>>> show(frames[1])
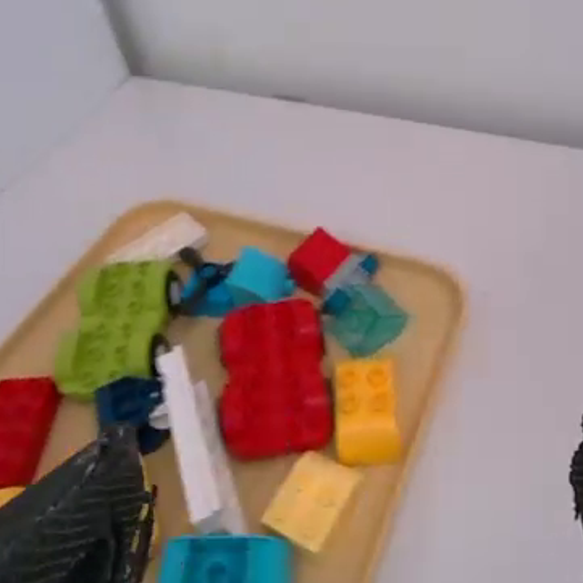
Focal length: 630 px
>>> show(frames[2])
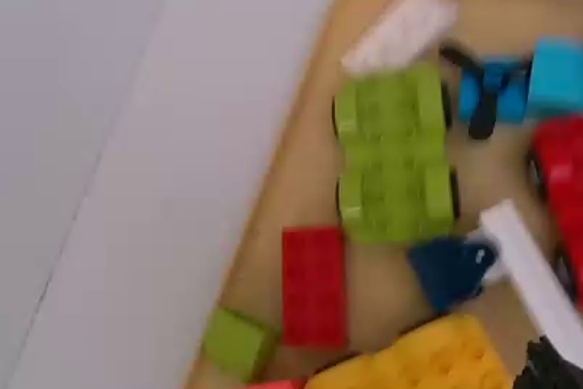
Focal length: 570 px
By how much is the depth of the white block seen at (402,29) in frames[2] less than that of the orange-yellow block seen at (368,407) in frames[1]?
3.0 inches
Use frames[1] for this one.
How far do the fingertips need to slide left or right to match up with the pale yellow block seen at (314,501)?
Left: 0.7 inches
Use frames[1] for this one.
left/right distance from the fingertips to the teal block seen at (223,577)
Left: 2.3 inches
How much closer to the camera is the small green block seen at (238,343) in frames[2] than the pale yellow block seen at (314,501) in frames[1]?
1.7 inches
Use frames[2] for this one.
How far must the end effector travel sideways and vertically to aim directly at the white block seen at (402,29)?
Right: 3.1 inches, up: 0.8 inches
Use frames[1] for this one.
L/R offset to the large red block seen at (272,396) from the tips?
Left: 1.7 inches
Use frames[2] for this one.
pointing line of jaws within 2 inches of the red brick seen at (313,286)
Nope
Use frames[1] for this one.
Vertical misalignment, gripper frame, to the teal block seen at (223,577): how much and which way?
Down: 7.5 inches
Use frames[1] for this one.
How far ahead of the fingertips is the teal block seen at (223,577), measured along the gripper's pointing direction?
4.5 inches
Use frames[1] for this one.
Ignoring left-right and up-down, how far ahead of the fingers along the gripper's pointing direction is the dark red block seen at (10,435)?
7.3 inches
